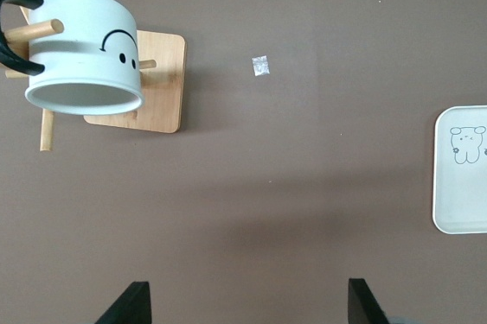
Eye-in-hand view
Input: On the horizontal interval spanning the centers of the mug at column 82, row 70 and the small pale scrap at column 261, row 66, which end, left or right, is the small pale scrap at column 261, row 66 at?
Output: Right
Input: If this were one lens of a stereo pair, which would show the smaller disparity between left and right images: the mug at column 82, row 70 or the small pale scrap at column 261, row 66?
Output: The small pale scrap
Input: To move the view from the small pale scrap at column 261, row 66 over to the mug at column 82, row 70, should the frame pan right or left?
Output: Left
